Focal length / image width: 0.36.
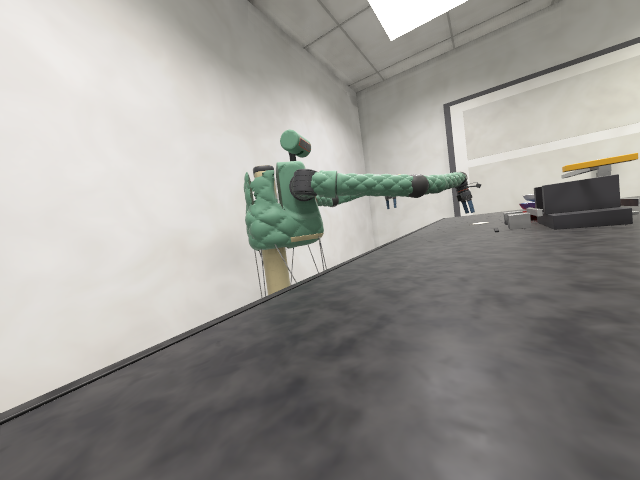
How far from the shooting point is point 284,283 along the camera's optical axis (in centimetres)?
136.3

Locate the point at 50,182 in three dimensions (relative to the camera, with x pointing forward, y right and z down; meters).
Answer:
(1.158, -1.256, -0.268)

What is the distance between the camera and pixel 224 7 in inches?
81.78

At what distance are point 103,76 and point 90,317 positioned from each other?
1.284m

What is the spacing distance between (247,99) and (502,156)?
321.6cm

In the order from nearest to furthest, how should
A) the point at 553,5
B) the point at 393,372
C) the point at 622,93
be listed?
1. the point at 393,372
2. the point at 622,93
3. the point at 553,5

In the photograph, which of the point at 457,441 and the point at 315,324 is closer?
the point at 457,441

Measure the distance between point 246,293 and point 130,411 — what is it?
190.2 cm

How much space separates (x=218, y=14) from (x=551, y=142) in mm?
3794

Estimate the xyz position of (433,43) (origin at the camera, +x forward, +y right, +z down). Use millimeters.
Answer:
(3274, 1495, -2588)

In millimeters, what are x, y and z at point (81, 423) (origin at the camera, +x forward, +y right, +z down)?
(203, -194, 150)

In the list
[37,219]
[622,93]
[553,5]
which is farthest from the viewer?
[553,5]

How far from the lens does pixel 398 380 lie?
20.1 centimetres

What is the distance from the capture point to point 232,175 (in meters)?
2.012

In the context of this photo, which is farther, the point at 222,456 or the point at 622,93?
the point at 622,93

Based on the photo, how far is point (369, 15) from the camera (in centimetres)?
267.3

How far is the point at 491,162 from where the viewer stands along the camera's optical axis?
332.9cm

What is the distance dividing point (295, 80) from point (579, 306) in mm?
3229

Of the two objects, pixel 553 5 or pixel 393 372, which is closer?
pixel 393 372

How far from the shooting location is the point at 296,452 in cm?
15.0

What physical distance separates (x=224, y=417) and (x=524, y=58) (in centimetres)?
454.2

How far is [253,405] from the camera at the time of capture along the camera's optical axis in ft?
0.642

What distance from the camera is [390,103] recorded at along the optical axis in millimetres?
3984
